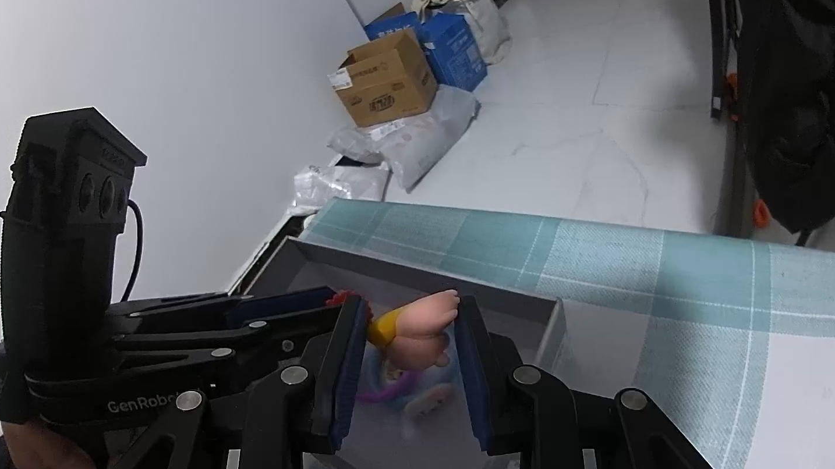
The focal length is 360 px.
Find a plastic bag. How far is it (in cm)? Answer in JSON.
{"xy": [351, 183], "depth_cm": 103.0}
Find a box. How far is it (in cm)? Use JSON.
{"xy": [384, 80], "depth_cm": 99.3}
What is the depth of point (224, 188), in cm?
91.7
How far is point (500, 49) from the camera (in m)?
1.395
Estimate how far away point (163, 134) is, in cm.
75.4
